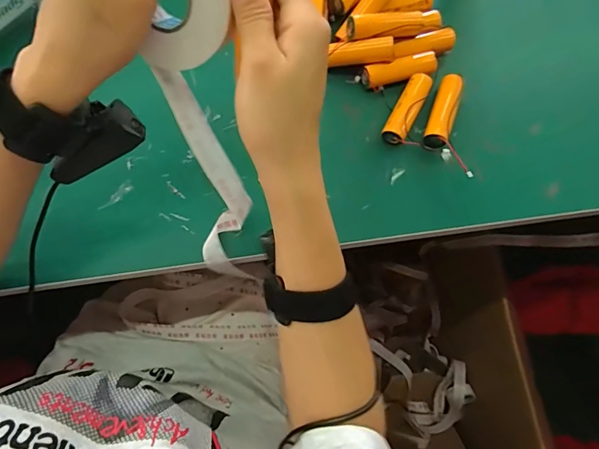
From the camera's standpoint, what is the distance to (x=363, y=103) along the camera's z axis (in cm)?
41.1

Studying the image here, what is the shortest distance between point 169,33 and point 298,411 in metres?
0.260

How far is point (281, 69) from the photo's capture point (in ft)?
0.657

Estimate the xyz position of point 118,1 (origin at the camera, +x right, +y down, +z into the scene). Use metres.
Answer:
(-0.093, -0.115, 0.201)

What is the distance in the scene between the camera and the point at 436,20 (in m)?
0.434

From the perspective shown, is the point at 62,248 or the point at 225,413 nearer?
the point at 62,248

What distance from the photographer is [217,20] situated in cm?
22.2

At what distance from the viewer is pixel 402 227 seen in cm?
37.4

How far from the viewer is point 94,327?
19.37 inches

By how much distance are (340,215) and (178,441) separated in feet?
0.732

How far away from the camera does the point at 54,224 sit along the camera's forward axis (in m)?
0.344

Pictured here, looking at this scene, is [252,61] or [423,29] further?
[423,29]

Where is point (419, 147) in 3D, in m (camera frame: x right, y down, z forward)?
(0.113, -0.073, 0.397)

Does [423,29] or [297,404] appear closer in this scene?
[297,404]

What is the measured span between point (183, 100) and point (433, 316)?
0.822 m

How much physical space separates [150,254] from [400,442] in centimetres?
69.5

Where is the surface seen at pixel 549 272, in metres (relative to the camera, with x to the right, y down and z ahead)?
(0.415, 0.080, 0.717)

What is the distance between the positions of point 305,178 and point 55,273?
0.245 m

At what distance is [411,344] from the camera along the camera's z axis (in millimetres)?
893

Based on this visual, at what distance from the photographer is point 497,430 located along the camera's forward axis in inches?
29.10

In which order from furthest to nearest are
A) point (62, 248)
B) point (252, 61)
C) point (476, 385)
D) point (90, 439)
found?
point (476, 385) → point (62, 248) → point (90, 439) → point (252, 61)

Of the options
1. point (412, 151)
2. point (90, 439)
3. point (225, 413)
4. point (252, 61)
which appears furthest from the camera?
point (225, 413)

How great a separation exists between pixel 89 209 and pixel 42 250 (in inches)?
2.07
